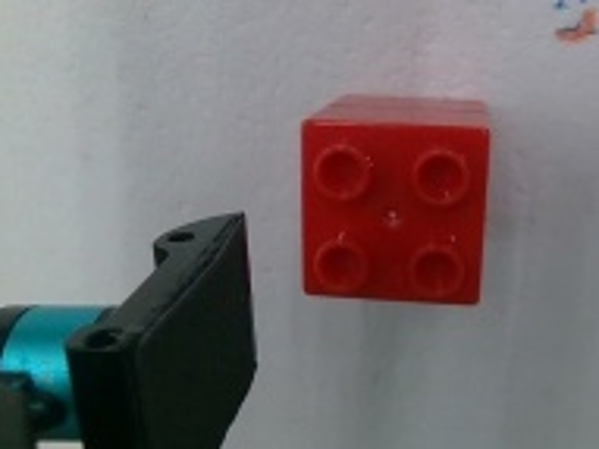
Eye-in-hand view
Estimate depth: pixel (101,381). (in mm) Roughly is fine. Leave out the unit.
71

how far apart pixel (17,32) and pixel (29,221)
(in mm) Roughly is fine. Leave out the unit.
44

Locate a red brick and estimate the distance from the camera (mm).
(396,196), 113 millimeters

